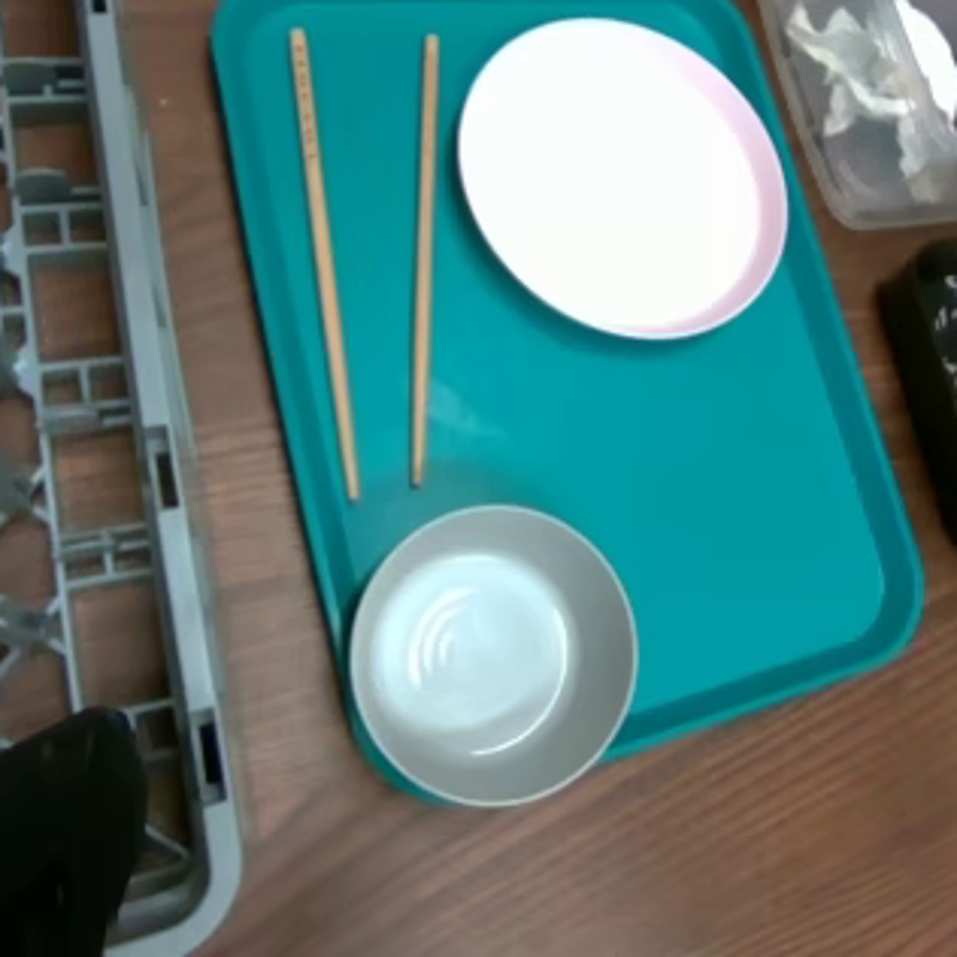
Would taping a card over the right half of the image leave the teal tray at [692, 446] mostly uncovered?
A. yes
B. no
B
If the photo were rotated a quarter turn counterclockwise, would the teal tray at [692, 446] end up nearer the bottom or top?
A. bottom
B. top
B
